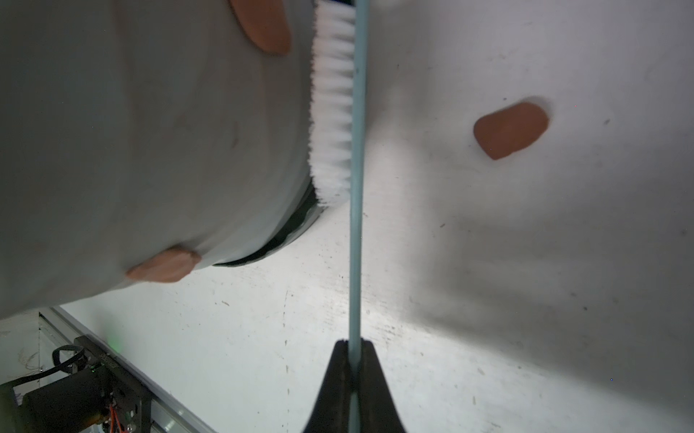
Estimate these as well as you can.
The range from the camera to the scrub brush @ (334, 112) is 8.0 cm.
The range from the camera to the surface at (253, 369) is 19.4 cm.
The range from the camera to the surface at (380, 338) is 14.4 cm.
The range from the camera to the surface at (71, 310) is 36.2 cm.
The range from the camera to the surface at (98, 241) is 6.3 cm.
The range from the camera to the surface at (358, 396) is 6.6 cm.
